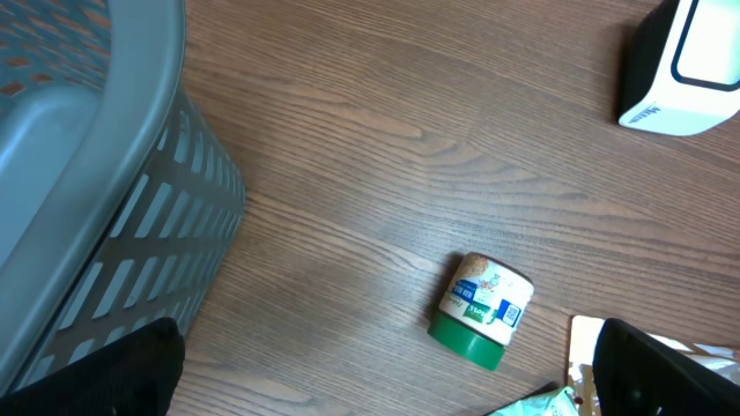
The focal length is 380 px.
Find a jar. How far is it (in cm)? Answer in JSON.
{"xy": [476, 319], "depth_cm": 30.6}
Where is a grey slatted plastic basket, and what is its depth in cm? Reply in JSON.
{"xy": [109, 184], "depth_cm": 9.6}
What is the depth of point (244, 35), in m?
0.392
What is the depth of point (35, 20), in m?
0.263
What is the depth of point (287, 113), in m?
0.385
